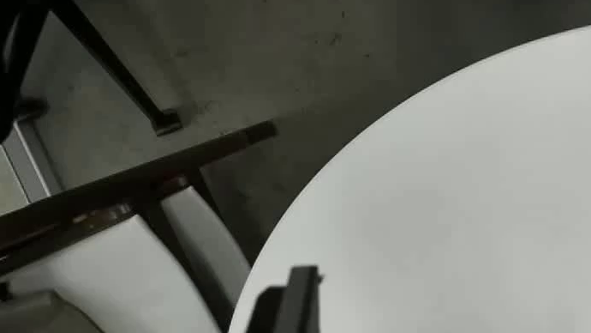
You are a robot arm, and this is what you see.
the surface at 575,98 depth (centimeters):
51
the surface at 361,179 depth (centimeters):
59
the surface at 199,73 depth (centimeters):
151
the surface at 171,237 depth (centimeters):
104
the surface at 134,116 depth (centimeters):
160
